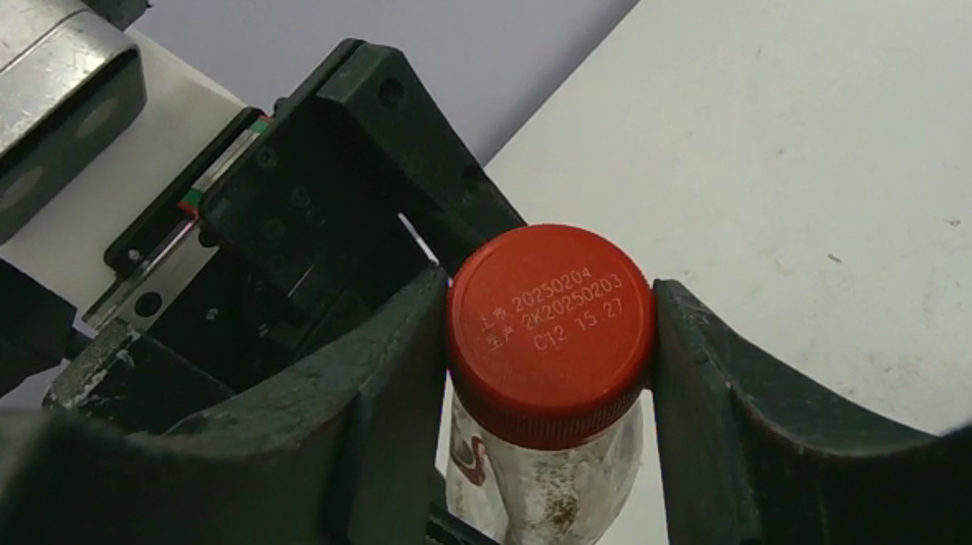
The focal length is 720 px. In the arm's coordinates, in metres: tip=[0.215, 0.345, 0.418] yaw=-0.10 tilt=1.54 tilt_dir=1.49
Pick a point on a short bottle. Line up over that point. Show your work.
Short bottle: pixel (551, 312)
Spot straight below the gripper: (548, 288)
Gap right in the picture ≈ 0.006 m
Gap up in the picture ≈ -0.013 m
Picture right, in the arm's axes = (cos(yaw), sin(yaw)) = (cos(-0.10), sin(-0.10)) = (0.995, -0.100)
Picture up, in the arm's axes = (-sin(yaw), cos(yaw)) = (0.100, 0.995)
Move = gap right × picture right + gap up × picture up = 0.006 × (0.995, -0.100) + (-0.013) × (0.100, 0.995) = (0.005, -0.014) m
New position = tip + move = (0.215, 0.345) + (0.005, -0.014) = (0.220, 0.331) m
Length of the move = √(0.005² + (-0.014)²) = 0.015 m
Lined up to begin with (within 0.02 m)? 0.015 < 0.02, so yes
